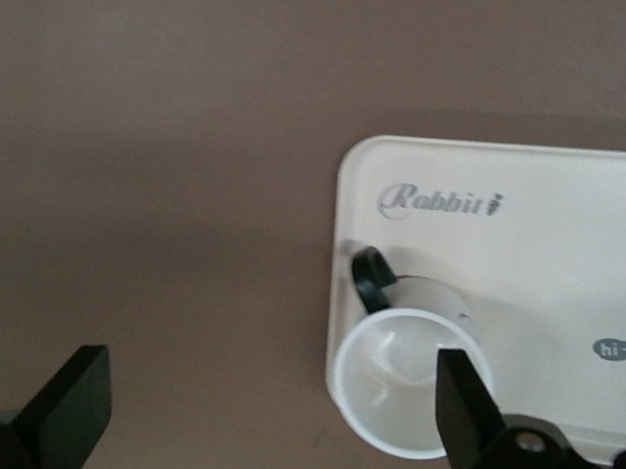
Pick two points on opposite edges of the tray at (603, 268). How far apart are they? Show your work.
Real size ≈ 19.4 cm
Edges: (543, 417), (561, 149)
Apparent size = √((561 - 543)² + (417 - 149)²) = 269 px
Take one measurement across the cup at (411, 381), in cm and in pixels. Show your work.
Real size ≈ 11.8 cm
Edges: (398, 455), (431, 279)
Apparent size = √((431 - 398)² + (455 - 279)²) = 179 px
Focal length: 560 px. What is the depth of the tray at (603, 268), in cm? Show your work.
Depth = focal length · real size / apparent size = 560 · 19.4 / 269 = 40.4 cm
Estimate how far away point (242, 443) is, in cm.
45.9
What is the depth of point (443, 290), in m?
0.396
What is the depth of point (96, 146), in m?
0.466
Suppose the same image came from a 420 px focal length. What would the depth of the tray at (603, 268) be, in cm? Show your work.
Depth = focal length · real size / apparent size = 420 · 19.4 / 269 = 30.3 cm
